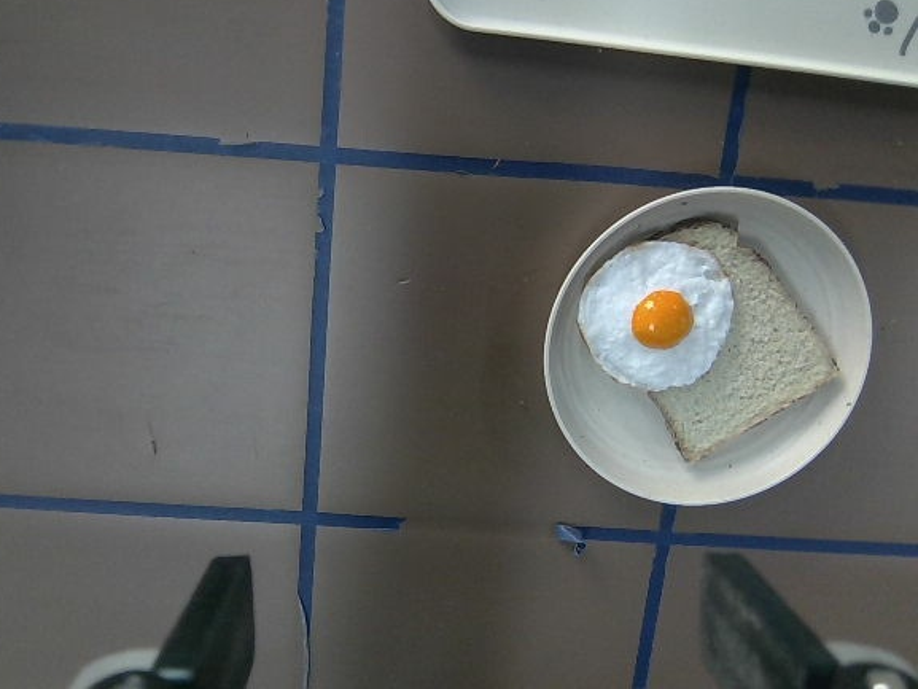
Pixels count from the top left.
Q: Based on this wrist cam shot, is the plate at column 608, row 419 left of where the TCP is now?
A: No.
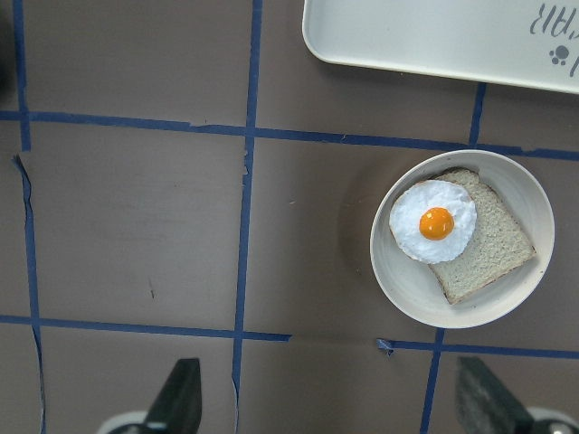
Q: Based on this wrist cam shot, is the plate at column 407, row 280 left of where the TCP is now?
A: No.
